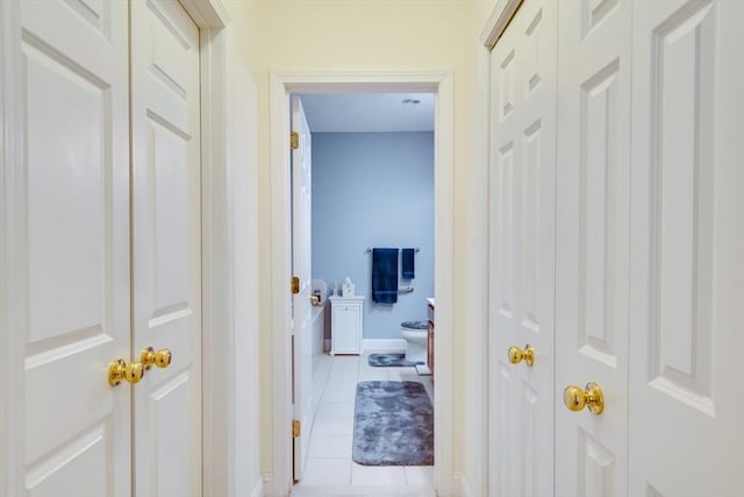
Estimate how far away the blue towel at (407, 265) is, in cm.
496.9
